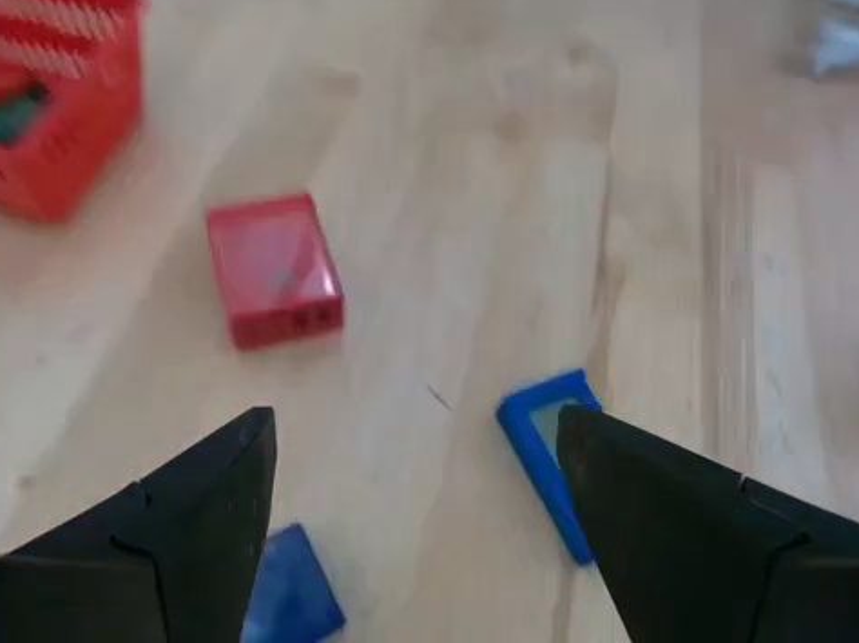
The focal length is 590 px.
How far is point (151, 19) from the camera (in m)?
0.35
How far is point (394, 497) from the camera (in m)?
0.21
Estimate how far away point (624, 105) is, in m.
0.33
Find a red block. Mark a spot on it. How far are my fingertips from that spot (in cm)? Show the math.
Where the fingertips would meet: at (414, 425), depth ≈ 11.0 cm
Red block: at (276, 274), depth ≈ 22.6 cm
Forward = object depth - fingertip depth = 22.6 - 11.0 = 11.6 cm
Right of the fingertips ≈ -4.2 cm
Down from the fingertips ≈ -3.8 cm
Straight-line distance = √(forward² + right² + down²) = √(11.6² + (-4.2)² + (-3.8)²) = 12.9 cm
